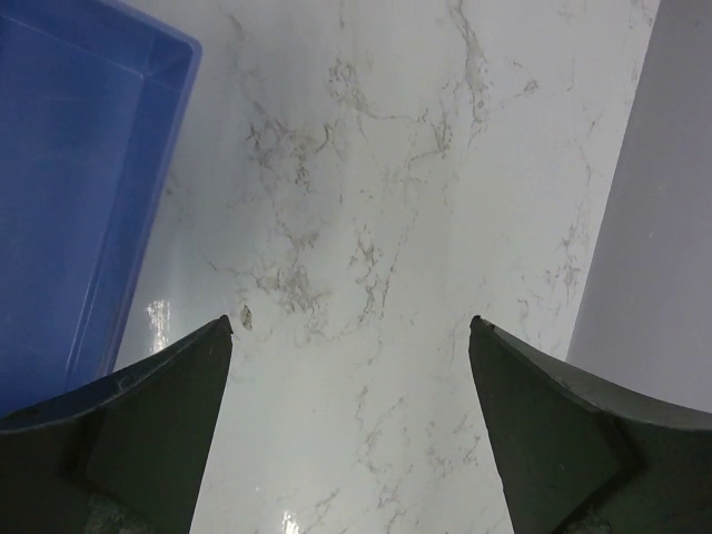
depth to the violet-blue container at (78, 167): 16 centimeters
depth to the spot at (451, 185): 26 centimeters
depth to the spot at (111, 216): 17 centimeters
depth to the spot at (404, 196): 24 centimeters
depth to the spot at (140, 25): 16 centimeters
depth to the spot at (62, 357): 18 centimeters
